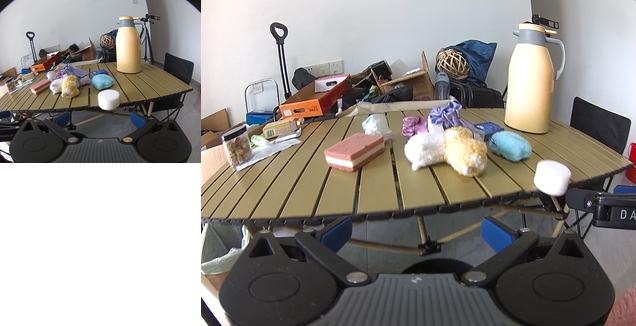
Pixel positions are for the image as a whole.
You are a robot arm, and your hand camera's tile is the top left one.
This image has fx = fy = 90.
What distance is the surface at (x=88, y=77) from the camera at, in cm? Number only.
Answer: 40.4
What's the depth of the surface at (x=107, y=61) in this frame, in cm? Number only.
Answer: 74.4
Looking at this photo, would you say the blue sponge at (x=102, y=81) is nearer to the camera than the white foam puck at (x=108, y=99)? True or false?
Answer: False.
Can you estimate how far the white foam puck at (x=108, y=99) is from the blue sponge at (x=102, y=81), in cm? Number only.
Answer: 11.8
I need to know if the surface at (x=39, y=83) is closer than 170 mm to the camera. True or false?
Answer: False.
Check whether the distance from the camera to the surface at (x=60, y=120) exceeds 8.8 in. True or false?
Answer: False.
